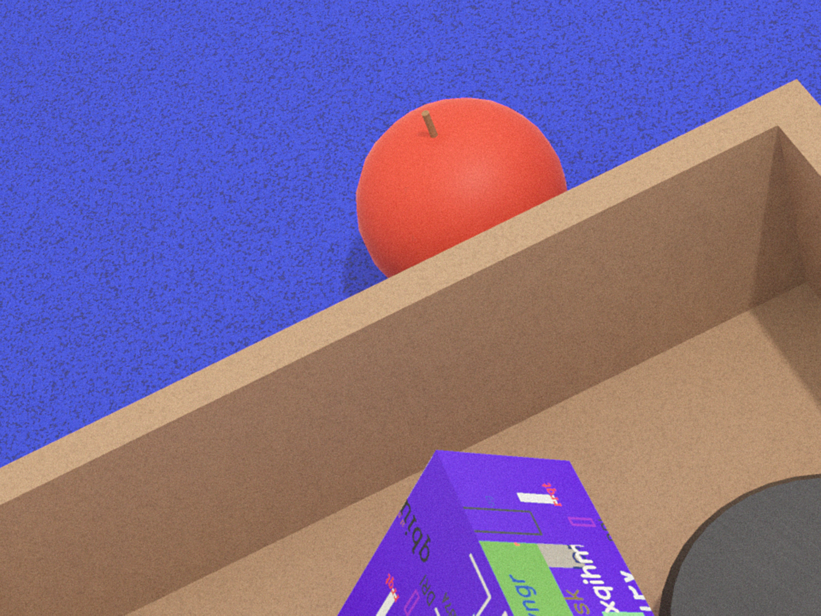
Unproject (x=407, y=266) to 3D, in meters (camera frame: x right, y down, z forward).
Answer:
(-0.001, -0.013, 0.521)

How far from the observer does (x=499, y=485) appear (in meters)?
0.398

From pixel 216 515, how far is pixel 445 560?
0.417 ft

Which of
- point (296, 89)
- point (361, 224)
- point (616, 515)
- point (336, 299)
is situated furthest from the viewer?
point (296, 89)

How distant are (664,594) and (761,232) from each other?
126mm

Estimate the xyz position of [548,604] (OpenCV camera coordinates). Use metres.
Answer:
(0.032, 0.068, 0.370)

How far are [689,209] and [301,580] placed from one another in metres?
0.166

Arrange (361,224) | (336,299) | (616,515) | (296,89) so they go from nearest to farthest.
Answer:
(616,515) < (361,224) < (336,299) < (296,89)

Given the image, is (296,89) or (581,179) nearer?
(581,179)

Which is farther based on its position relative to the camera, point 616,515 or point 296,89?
point 296,89

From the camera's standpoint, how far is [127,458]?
46.5cm

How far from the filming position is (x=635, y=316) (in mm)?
499

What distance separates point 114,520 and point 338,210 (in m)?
0.171

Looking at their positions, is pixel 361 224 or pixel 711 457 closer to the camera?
pixel 711 457

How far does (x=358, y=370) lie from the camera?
18.62 inches

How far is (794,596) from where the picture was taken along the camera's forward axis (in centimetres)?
41.0

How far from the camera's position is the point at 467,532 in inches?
15.03

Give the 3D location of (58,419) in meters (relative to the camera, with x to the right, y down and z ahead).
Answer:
(-0.127, 0.040, 0.581)

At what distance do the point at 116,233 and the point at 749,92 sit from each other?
25.0cm

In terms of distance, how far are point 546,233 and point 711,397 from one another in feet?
0.266

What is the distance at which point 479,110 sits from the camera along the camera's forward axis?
524mm

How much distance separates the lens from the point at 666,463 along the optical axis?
48.8cm

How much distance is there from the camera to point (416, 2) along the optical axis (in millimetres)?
671
